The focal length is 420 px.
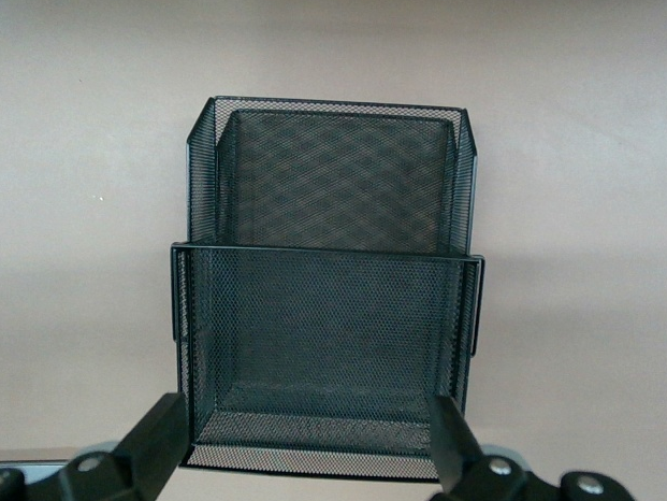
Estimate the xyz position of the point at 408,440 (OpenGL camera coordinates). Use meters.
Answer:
(0.075, -0.188, -0.407)

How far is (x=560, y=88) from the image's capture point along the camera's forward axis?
450 mm

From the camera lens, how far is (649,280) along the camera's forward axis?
472mm

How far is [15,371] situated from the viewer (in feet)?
1.71

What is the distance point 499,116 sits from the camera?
457 mm

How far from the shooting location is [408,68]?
17.91 inches

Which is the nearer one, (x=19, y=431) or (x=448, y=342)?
(x=448, y=342)

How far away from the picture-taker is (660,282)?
1.547ft

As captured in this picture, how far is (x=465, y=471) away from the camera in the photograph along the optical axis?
10.9 centimetres

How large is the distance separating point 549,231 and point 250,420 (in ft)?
1.28

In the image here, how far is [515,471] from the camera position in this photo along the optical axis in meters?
0.10

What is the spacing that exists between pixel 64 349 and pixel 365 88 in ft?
1.57

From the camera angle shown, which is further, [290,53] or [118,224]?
[118,224]

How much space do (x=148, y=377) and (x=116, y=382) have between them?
0.138 feet

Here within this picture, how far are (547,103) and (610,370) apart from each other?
322 mm

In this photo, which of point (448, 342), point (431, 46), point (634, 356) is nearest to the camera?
point (448, 342)

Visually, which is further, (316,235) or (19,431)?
(19,431)

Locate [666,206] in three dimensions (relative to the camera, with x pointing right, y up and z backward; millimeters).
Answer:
(377, 49, -460)

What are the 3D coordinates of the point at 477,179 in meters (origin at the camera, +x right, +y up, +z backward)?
(0.162, 0.081, -0.466)

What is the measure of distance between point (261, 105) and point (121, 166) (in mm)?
178

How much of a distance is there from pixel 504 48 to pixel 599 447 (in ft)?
1.60

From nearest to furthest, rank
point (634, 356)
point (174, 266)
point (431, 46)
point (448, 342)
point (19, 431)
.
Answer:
point (174, 266) → point (448, 342) → point (431, 46) → point (634, 356) → point (19, 431)

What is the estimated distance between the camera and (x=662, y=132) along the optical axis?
451mm
